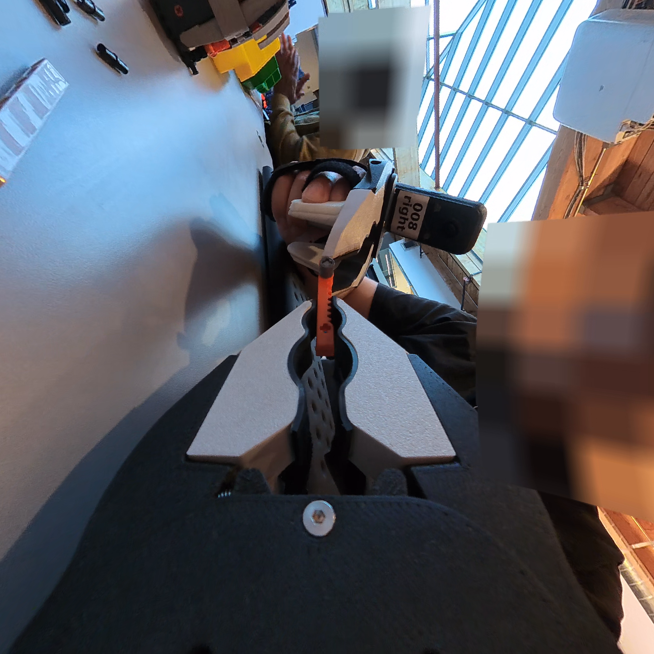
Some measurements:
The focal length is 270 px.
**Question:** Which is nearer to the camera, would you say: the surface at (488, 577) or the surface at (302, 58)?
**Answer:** the surface at (488, 577)

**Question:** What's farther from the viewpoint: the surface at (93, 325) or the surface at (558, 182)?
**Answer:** the surface at (558, 182)

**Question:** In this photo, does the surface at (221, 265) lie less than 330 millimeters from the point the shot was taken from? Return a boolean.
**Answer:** true

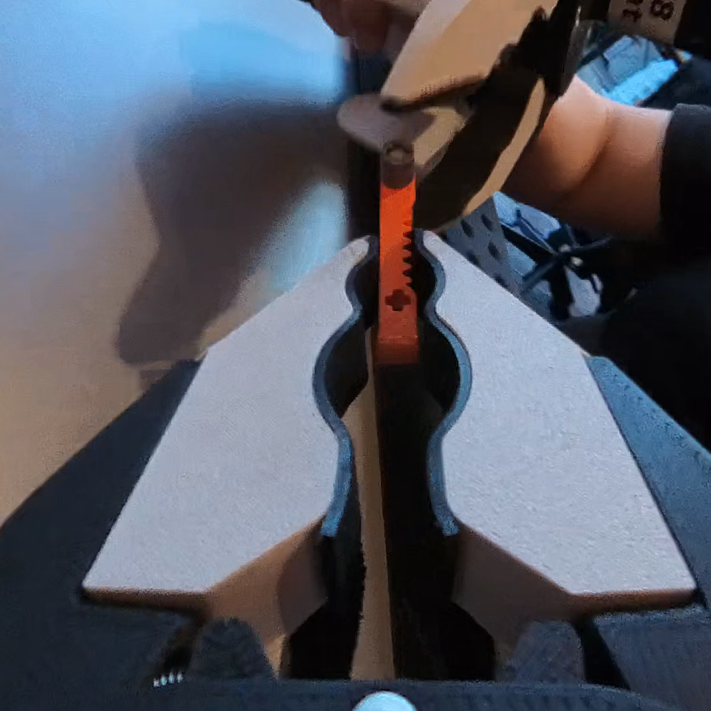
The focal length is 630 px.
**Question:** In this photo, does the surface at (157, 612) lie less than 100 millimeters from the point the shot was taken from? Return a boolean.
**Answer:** true

